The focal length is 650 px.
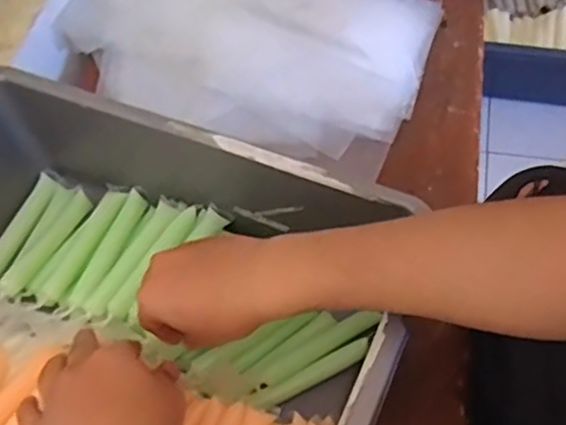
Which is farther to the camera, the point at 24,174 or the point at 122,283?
the point at 24,174

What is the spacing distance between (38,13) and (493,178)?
0.641m

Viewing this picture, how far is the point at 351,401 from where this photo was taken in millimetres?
393

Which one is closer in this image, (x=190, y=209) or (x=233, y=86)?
(x=190, y=209)

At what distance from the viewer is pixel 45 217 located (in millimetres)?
629

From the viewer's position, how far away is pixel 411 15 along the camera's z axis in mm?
711

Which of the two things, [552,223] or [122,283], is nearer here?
[552,223]

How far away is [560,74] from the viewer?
3.163 feet

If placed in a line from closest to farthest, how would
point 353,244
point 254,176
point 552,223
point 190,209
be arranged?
point 552,223
point 353,244
point 254,176
point 190,209

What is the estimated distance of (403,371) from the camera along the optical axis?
1.659 feet

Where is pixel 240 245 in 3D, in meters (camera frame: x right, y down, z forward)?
(-0.025, 0.022, 0.432)

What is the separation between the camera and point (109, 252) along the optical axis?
57.9 cm

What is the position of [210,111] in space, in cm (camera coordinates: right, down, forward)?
(-6.7, -10.0, 68.1)

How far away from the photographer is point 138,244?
0.581 meters

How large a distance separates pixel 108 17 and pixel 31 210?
0.789 ft

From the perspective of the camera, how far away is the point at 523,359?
41.4 cm

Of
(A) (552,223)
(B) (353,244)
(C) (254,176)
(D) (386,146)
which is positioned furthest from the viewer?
(D) (386,146)

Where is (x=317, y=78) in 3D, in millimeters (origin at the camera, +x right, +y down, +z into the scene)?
(38, -135, 671)

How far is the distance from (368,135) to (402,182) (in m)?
0.066

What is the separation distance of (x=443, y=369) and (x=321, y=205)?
0.166 meters

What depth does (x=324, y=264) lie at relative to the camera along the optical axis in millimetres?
389

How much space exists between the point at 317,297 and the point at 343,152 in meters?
0.289

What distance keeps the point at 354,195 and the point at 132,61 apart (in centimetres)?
35.1
